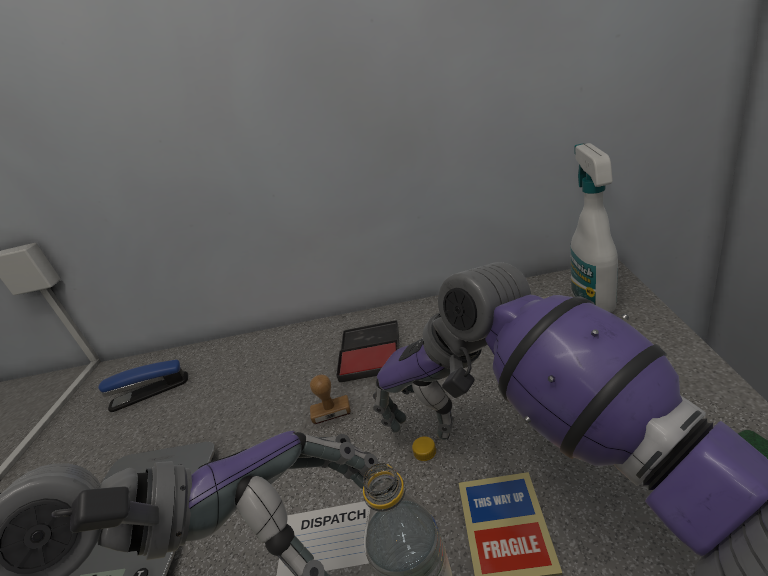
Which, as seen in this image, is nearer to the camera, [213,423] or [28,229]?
[213,423]

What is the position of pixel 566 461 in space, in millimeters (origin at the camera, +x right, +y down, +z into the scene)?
(222, 211, 541)

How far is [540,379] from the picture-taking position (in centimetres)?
33.6

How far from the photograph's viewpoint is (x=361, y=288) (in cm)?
92.3

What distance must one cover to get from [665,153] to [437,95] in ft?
1.39

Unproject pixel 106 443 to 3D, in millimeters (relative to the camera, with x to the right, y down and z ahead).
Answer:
(-477, 267, 763)

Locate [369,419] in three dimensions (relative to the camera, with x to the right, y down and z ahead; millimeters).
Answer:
(-22, 199, 673)

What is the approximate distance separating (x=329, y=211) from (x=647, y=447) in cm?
65.5

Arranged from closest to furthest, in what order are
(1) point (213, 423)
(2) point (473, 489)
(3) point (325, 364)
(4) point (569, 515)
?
(4) point (569, 515), (2) point (473, 489), (1) point (213, 423), (3) point (325, 364)

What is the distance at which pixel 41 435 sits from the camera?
82.4cm

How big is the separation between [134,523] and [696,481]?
0.36 meters

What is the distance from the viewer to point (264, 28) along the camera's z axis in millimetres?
688

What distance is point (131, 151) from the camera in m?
0.78

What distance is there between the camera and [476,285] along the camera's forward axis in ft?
1.31

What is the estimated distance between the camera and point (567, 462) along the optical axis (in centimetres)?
53.9

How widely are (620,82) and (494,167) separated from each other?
0.773 feet

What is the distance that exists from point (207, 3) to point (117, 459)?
73.0 cm

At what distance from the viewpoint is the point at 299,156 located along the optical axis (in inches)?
30.96

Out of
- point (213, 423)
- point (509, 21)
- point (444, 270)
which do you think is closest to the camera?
point (509, 21)

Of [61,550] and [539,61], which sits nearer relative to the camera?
[61,550]

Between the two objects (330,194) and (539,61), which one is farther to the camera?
(330,194)

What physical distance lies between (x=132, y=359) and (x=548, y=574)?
2.998 feet

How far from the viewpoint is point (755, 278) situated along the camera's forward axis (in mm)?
808
